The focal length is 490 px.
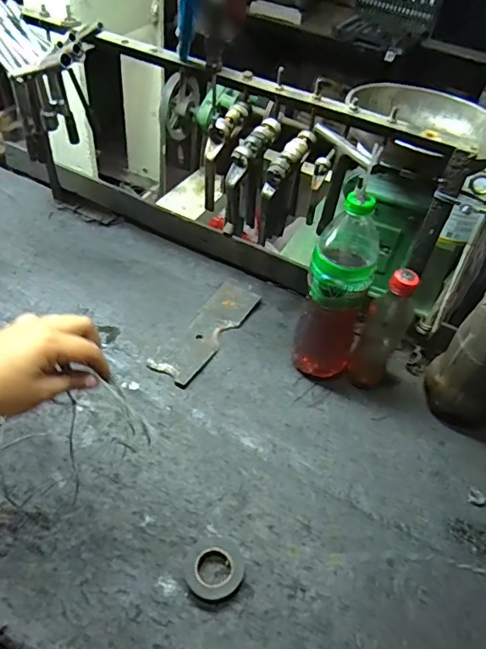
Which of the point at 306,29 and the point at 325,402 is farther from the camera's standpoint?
the point at 306,29

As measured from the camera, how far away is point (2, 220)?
87.8cm

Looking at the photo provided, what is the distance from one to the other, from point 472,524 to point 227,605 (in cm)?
30.1

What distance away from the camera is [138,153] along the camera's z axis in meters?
1.37

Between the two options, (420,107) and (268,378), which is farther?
(420,107)

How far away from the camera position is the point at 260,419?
0.65m

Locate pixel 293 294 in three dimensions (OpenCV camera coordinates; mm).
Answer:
(84, -50, 813)

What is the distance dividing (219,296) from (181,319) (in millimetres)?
73

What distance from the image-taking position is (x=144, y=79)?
1233 millimetres

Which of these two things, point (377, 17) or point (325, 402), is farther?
point (377, 17)

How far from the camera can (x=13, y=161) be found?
957mm

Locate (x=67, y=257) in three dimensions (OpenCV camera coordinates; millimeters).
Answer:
(-303, -116, 838)

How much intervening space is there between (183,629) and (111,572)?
0.310 ft

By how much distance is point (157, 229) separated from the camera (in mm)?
877

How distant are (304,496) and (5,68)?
64.8 cm

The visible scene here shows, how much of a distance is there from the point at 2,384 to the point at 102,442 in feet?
0.84

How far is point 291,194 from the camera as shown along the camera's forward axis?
61.2cm

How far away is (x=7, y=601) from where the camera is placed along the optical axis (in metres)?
0.48

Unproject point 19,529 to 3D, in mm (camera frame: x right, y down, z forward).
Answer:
(-248, 227, 539)

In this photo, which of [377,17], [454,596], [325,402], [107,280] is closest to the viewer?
[454,596]

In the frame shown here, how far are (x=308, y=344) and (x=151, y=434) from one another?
0.774 ft

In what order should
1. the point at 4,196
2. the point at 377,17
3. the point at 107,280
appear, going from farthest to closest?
the point at 377,17, the point at 4,196, the point at 107,280

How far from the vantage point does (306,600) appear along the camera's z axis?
0.51 metres
